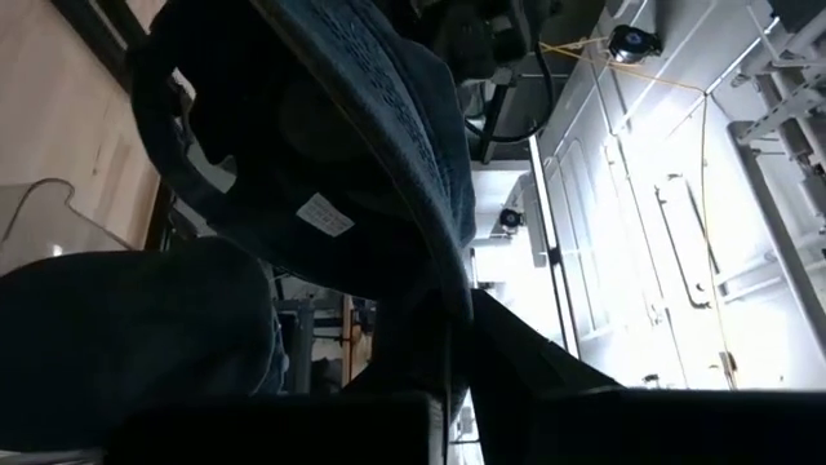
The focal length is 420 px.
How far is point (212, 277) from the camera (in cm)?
33.0
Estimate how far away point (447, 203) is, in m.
0.091
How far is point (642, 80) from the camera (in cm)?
333.5
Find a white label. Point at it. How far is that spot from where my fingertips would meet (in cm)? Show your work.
Where the fingertips would meet: pixel (461, 306), depth ≈ 10.9 cm
White label: pixel (320, 218), depth ≈ 13.6 cm
Forward = object depth - fingertip depth = 13.6 - 10.9 = 2.7 cm
Right of the fingertips ≈ -4.3 cm
Down from the fingertips ≈ -2.4 cm
Distance = √(forward² + right² + down²) = √(2.7² + (-4.3)² + (-2.4)²) = 5.6 cm
